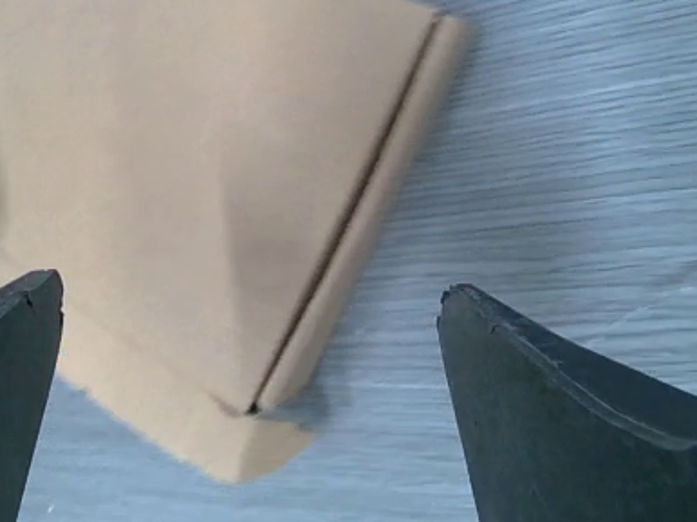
**Question:** How far are the tips of the gripper jaws from the box seen at <132, 138> (inches)? Round it. Use a full sentence.
**Answer:** The straight-line distance between the gripper tips and the box seen at <132, 138> is 4 inches.

